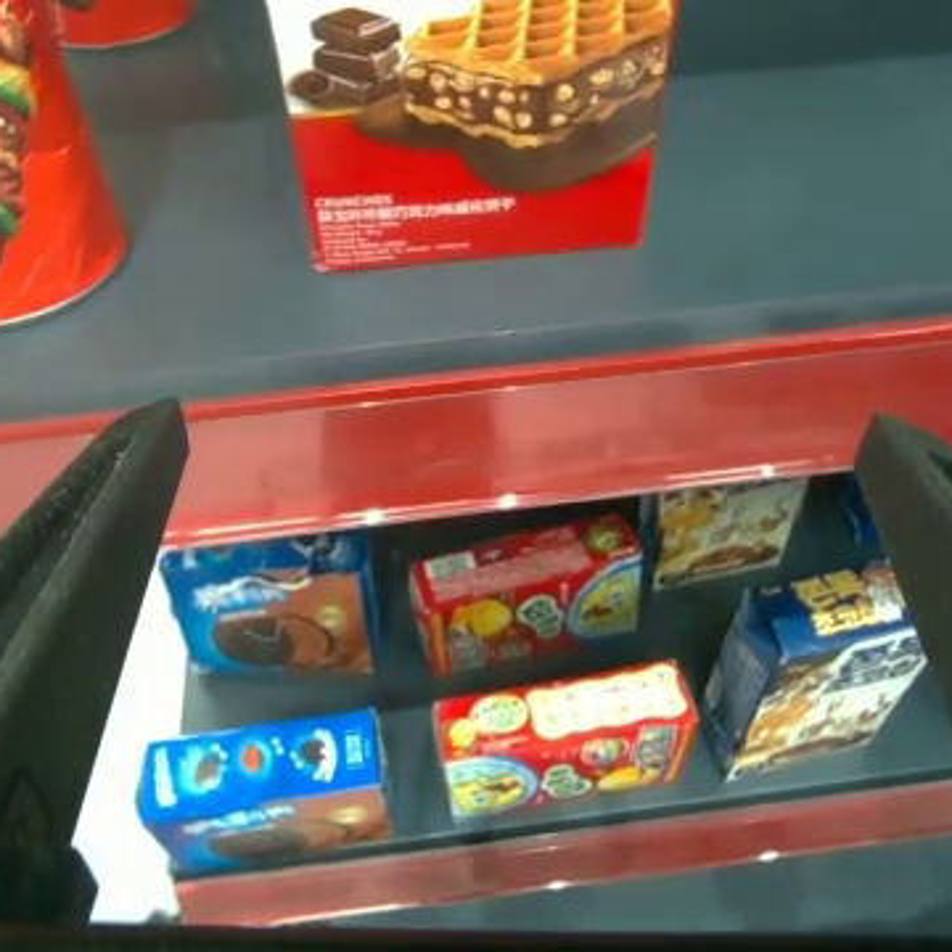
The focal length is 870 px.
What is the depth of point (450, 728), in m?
0.494
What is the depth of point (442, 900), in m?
0.562
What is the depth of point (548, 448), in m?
0.237
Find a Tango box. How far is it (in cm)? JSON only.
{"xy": [472, 104], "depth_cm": 21.8}
